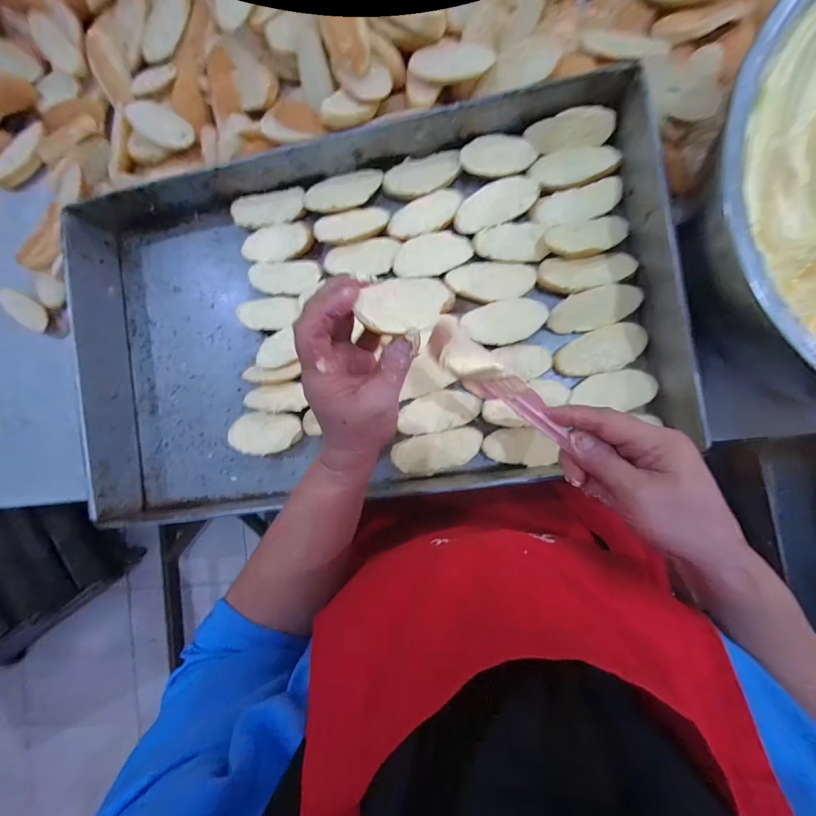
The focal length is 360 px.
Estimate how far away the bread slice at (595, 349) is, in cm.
36.9
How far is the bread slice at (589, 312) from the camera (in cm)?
36.1
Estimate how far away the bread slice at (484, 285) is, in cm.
38.1
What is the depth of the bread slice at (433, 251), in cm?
38.2
